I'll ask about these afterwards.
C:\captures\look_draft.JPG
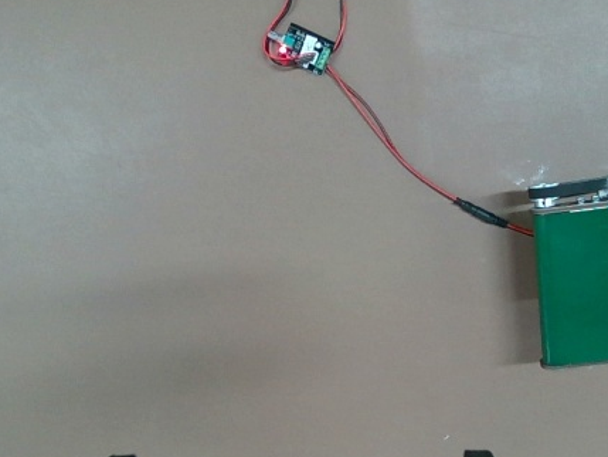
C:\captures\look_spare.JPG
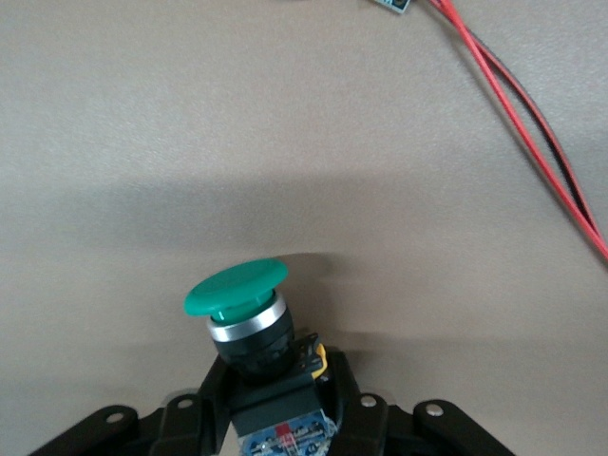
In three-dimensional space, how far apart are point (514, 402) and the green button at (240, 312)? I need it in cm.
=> 11.7 centimetres.
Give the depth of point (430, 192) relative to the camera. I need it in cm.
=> 13.8 centimetres.
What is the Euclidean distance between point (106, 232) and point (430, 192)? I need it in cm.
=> 14.1 centimetres.
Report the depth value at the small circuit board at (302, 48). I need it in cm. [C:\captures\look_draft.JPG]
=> 55.6 centimetres.
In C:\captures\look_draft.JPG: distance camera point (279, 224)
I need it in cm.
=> 59.2 centimetres.
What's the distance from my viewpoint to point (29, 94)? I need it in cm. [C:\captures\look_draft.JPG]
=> 60.3 centimetres.
